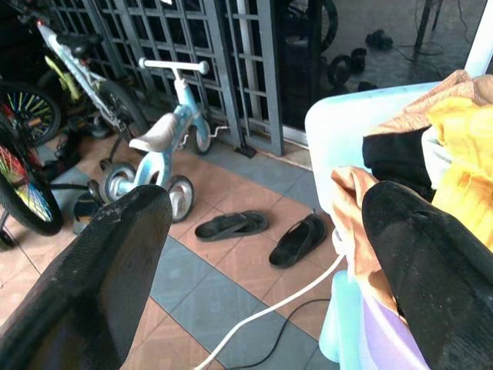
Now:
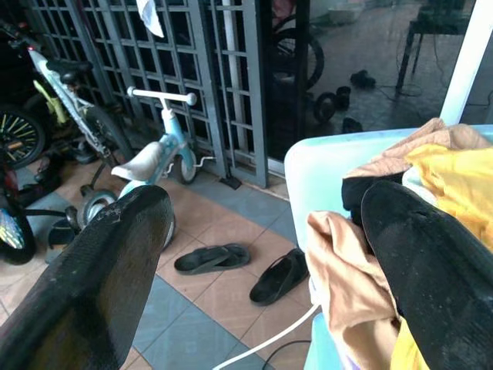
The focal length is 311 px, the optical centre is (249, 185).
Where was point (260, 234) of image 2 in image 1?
[277, 201]
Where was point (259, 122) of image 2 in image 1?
[273, 89]
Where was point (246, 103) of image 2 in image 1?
[258, 69]
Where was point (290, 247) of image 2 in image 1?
[306, 212]
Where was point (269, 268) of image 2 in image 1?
[287, 233]
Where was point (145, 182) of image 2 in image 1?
[162, 153]
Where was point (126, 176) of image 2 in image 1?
[144, 147]
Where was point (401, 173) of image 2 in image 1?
[422, 129]
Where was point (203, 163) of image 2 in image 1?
[218, 133]
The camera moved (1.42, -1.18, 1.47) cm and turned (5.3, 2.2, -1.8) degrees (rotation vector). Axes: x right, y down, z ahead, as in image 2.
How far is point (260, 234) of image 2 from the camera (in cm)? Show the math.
Match in image 1: (277, 201)
Lens distortion: small
With the camera's turn undone = (277, 201) rotated by (-5.3, -2.2, 1.8) degrees = (264, 231)
Parallax in x = 264 − 260 = 4 px, too small to triangulate
Depth by eye ≈ 111.5 cm
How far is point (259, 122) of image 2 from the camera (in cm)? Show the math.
Match in image 1: (273, 89)
Lens distortion: small
With the camera's turn undone = (273, 89) rotated by (-5.3, -2.2, 1.8) degrees = (263, 120)
Parallax in x = 263 − 259 = 4 px, too small to triangulate
Depth by eye ≈ 111.3 cm
